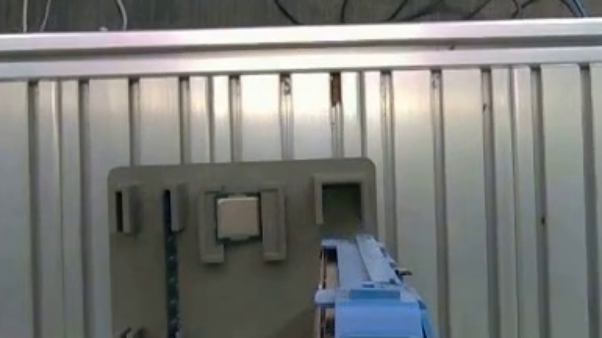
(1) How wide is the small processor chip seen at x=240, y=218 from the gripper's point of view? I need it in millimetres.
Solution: Approx. 33 millimetres
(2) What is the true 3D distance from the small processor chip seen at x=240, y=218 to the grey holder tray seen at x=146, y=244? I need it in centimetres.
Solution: Approx. 7.7 centimetres
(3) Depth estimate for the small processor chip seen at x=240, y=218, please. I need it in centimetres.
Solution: Approx. 47.2 centimetres
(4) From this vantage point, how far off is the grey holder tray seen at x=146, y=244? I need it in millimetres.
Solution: Approx. 479 millimetres
